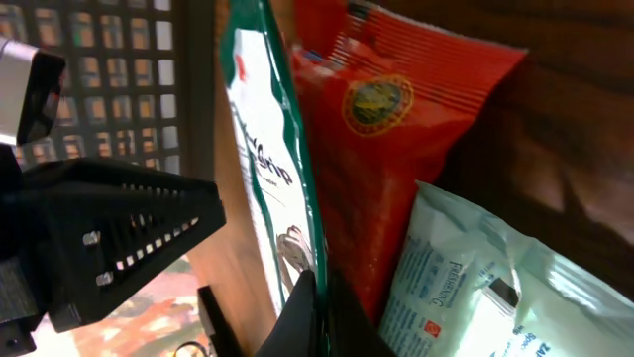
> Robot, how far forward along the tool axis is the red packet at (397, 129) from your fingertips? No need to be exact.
About 36 mm, forward only.
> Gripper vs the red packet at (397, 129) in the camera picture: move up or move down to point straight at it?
It's up.
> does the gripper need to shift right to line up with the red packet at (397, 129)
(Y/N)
Y
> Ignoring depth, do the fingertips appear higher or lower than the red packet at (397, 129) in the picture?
The fingertips are lower in the picture.
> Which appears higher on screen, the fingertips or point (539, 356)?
The fingertips are higher in the 2D image.
